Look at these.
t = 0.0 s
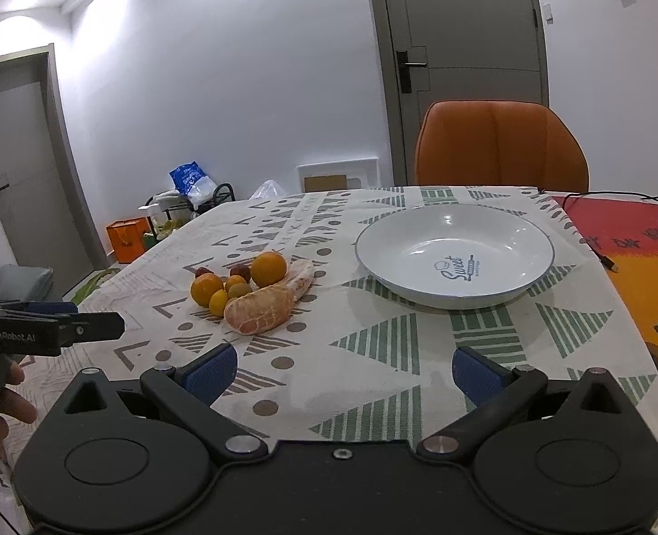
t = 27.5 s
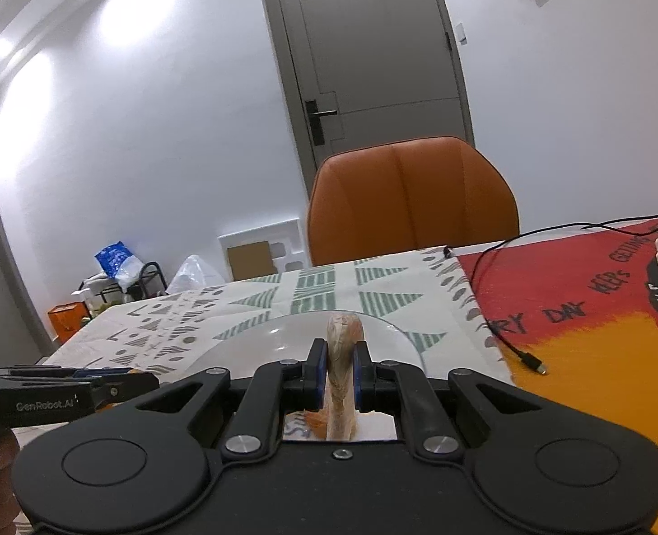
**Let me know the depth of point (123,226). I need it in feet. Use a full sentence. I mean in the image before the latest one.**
The camera sees point (123,226) at a depth of 7.3 ft.

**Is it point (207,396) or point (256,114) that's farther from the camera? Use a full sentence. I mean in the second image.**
As for point (207,396) and point (256,114), the farther away is point (256,114).

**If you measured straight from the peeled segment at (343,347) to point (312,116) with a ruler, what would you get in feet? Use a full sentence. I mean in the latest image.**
From the peeled segment at (343,347) to point (312,116) it is 5.3 ft.

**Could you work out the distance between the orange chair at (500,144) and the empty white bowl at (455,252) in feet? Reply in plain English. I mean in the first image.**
Straight-line distance, the orange chair at (500,144) to the empty white bowl at (455,252): 1.9 ft.

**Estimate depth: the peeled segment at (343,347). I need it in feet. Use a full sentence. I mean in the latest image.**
From where the picture was taken, the peeled segment at (343,347) is about 0.4 ft away.

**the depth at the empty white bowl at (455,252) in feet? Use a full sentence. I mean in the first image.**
In camera coordinates, the empty white bowl at (455,252) has a depth of 1.2 ft.

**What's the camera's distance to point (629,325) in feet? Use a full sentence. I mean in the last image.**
The distance from the camera to point (629,325) comes out to 0.8 ft.

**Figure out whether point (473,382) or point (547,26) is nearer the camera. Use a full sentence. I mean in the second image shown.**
Between point (547,26) and point (473,382), the one more in the foreground is point (473,382).

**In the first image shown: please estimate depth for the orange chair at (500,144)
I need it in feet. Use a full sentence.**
The orange chair at (500,144) has a depth from the camera of 2.5 ft.

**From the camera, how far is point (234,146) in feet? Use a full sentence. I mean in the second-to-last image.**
From the lens, point (234,146) is about 6.2 ft away.

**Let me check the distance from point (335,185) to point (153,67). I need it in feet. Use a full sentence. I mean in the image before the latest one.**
The distance separating point (335,185) and point (153,67) is roughly 4.9 ft.

